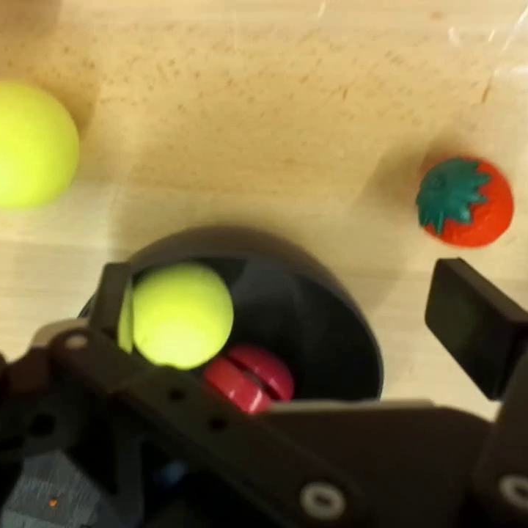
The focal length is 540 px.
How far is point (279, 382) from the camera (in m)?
0.313
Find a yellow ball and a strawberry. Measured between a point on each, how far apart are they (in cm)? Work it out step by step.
Yellow ball: at (13, 130), depth ≈ 23.3 cm
Strawberry: at (466, 196), depth ≈ 24.5 cm
Difference in the image plane ≈ 20.4 cm
Depth difference = 24.5 - 23.3 = 1.2 cm
Total distance = sqrt(difference in the image plane^2 + depth difference^2) = sqrt(20.4^2 + 1.2^2) = 20.4 cm
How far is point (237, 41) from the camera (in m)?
0.254
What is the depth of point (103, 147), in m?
0.290
